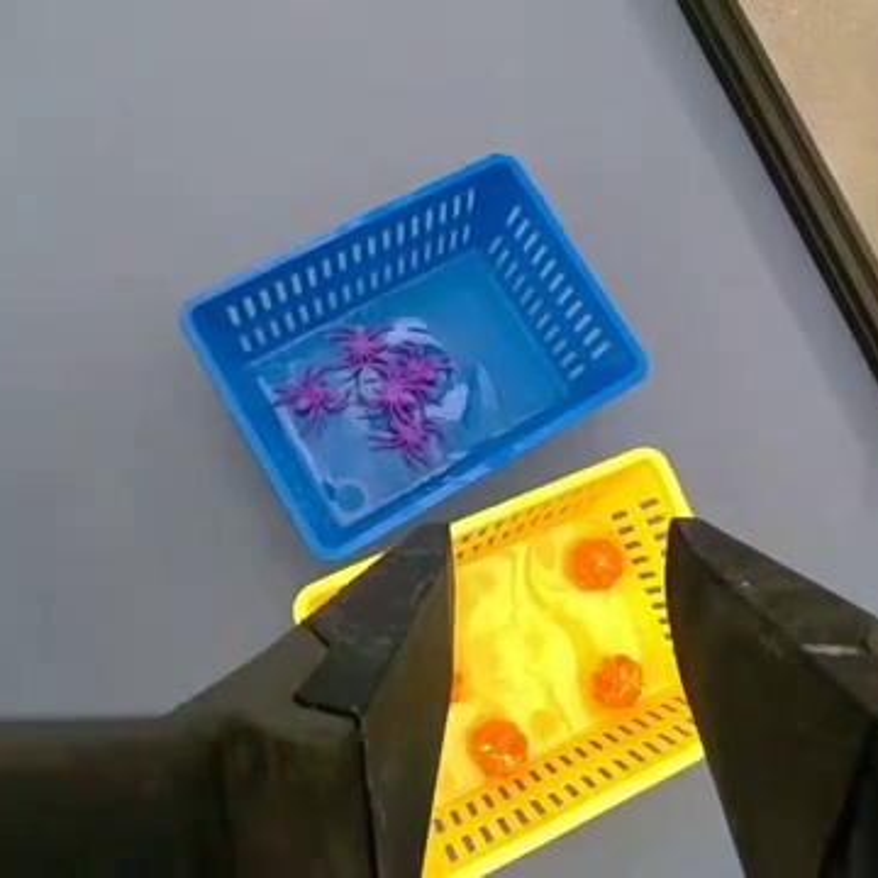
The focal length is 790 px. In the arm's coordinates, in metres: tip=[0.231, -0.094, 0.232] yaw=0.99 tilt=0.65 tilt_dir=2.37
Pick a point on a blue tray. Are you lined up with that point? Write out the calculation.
Blue tray: at (413, 342)
Spot straight below the gripper: (423, 633)
Gap right in the picture ≈ -0.007 m
Gap up in the picture ≈ 0.129 m
Picture right, in the arm's axes = (cos(yaw), sin(yaw)) = (cos(0.99), sin(0.99)) = (0.549, 0.836)
Picture up, in the arm's axes = (-sin(yaw), cos(yaw)) = (-0.836, 0.549)
Move = gap right * picture right + gap up * picture up = -0.007 * (0.549, 0.836) + 0.129 * (-0.836, 0.549) = (-0.112, 0.065) m
New position = tip + move = (0.231, -0.094) + (-0.112, 0.065) = (0.119, -0.029) m
Length of the move = sqrt((-0.112)^2 + 0.065^2) = 0.129 m
Lined up (within 0.02 m)? 0.129 >= 0.02, so no
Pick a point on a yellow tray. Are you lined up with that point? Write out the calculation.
Yellow tray: at (557, 730)
Spot straight below the gripper: (423, 633)
Gap right in the picture ≈ 0.057 m
Gap up in the picture ≈ -0.039 m
Picture right, in the arm's axes = (cos(yaw), sin(yaw)) = (cos(0.99), sin(0.99)) = (0.549, 0.836)
Picture up, in the arm's axes = (-sin(yaw), cos(yaw)) = (-0.836, 0.549)
Move = gap right * picture right + gap up * picture up = 0.057 * (0.549, 0.836) + (-0.039) * (-0.836, 0.549) = (0.064, 0.026) m
New position = tip + move = (0.231, -0.094) + (0.064, 0.026) = (0.295, -0.068) m
Length of the move = sqrt(0.064^2 + 0.026^2) = 0.069 m
Lined up (within 0.02 m)? 0.069 >= 0.02, so no
